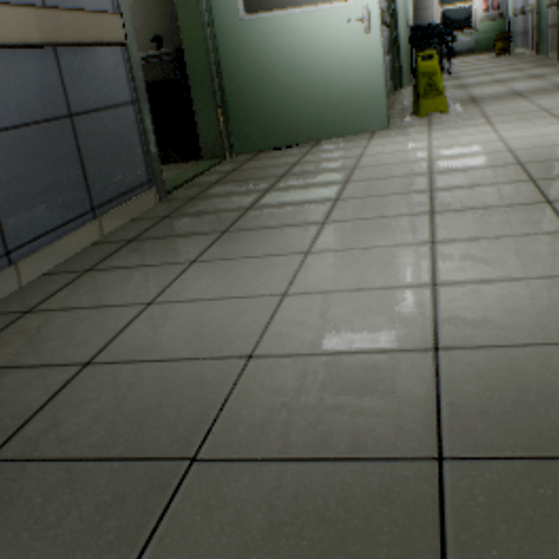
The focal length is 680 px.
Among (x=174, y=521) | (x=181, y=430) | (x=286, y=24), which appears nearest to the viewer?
(x=174, y=521)

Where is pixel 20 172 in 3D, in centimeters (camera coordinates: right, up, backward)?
(-115, 47, -301)

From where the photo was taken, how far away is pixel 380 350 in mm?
1783

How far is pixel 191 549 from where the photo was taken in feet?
3.69

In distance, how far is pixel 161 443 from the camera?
148 centimetres

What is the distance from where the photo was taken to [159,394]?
171 cm

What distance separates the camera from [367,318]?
2008 mm

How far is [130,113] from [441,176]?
6.25 feet

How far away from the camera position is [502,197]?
10.5ft

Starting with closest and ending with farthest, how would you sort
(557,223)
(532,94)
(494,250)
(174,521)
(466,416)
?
(174,521), (466,416), (494,250), (557,223), (532,94)

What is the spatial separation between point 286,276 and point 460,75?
464 inches

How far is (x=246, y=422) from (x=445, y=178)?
2676 millimetres

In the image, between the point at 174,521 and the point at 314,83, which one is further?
the point at 314,83

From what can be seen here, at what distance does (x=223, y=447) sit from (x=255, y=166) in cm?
418

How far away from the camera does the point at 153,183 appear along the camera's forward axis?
14.5 ft

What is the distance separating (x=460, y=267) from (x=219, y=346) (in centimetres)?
91

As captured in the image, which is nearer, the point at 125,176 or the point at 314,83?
the point at 125,176

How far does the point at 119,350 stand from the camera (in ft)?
6.71

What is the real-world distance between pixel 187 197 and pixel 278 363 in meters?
2.83

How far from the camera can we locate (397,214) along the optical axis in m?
3.19

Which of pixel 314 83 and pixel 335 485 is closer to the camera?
pixel 335 485

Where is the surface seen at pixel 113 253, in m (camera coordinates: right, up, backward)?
(-0.81, 0.12, -3.27)

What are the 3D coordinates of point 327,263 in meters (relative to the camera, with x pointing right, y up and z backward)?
(0.18, 0.05, -2.60)
